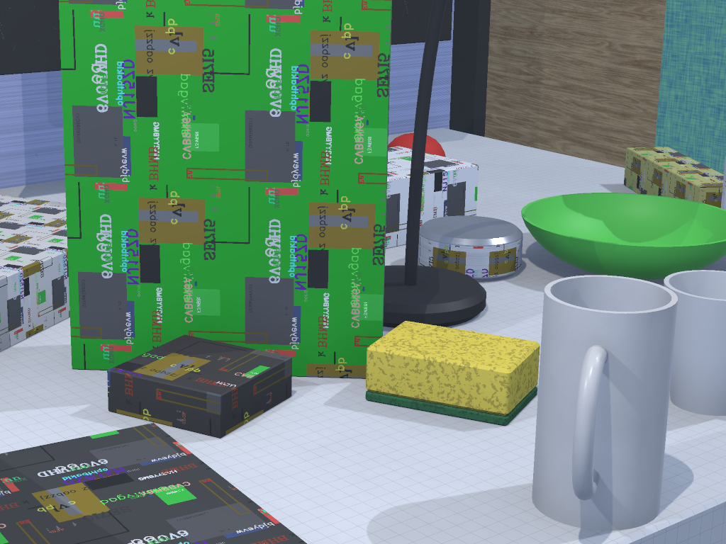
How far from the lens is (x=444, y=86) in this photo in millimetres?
1780

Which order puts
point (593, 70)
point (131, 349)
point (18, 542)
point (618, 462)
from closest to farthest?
point (18, 542), point (618, 462), point (131, 349), point (593, 70)

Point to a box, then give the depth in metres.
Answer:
(200,385), 0.833 metres

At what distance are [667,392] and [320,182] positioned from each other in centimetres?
27.1

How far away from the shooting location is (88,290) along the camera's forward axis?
36.06 inches

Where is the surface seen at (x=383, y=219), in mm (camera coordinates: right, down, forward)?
(13, -33, 897)

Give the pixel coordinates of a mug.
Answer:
(611,384)

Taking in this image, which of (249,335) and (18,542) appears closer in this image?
(18,542)

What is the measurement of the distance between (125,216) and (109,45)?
106 millimetres

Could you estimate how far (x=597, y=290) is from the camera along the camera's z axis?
0.76 m

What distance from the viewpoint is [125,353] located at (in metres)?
0.93

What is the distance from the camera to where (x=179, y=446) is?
2.528 feet

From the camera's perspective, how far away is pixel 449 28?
1564 millimetres

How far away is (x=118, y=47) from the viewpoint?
0.87 m

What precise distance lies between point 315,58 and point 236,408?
215 millimetres

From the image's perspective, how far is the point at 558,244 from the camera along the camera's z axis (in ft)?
3.73

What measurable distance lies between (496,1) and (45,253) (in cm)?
375.4

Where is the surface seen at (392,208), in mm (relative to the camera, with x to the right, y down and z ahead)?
(25, -54, 1228)

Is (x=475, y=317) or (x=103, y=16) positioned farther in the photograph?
(x=475, y=317)
